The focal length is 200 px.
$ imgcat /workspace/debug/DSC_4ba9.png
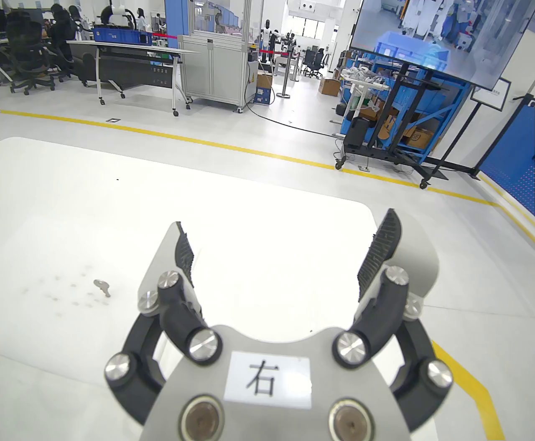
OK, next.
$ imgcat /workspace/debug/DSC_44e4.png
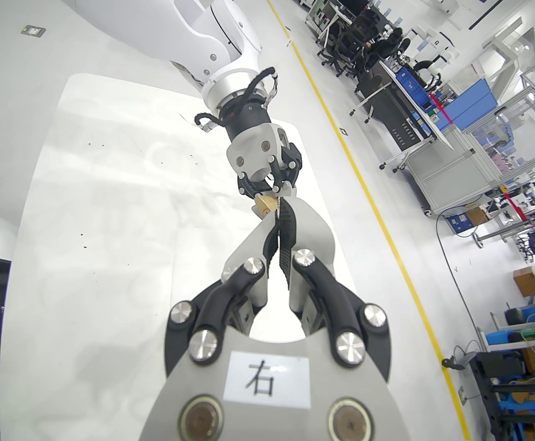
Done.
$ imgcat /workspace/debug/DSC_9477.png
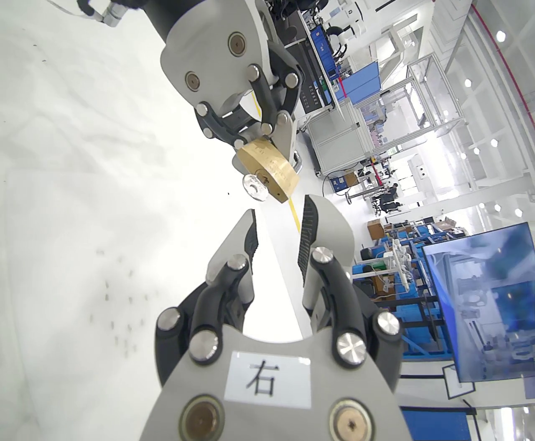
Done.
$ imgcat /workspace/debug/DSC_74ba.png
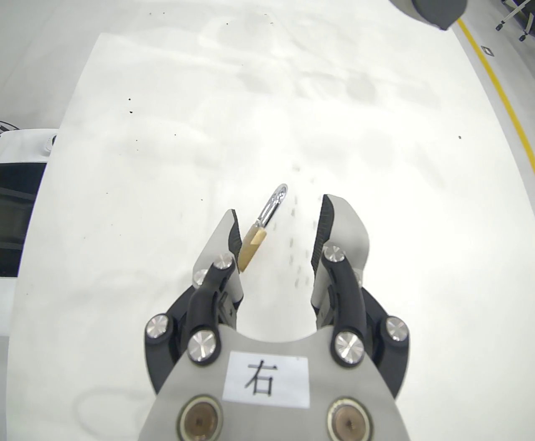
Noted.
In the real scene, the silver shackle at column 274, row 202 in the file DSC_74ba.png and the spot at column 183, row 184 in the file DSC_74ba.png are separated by 0.09 meters, point to point.
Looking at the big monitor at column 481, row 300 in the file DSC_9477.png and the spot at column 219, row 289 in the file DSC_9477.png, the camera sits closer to the spot at column 219, row 289 in the file DSC_9477.png.
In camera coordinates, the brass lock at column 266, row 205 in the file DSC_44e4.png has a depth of 0.22 meters.
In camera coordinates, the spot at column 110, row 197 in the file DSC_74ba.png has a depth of 0.19 meters.
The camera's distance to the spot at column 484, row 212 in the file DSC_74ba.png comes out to 0.21 meters.
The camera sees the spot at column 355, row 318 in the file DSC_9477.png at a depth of 0.06 meters.
